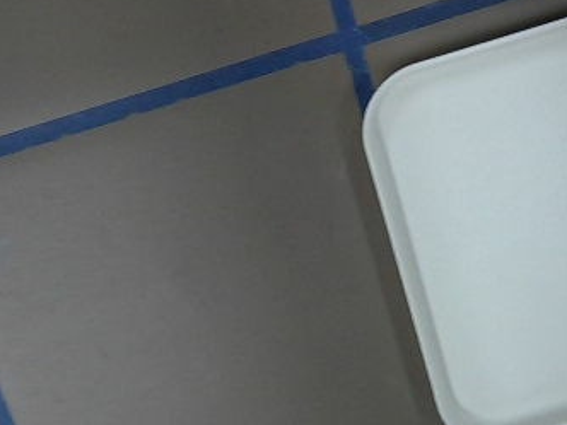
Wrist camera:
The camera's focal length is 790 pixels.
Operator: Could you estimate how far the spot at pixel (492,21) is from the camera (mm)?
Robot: 399
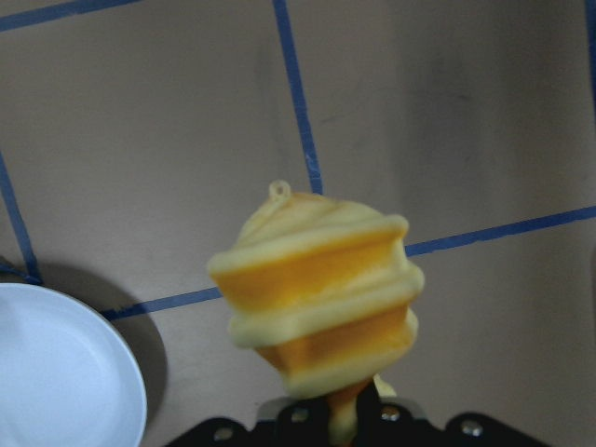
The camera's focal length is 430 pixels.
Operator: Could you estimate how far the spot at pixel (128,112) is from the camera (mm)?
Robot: 338
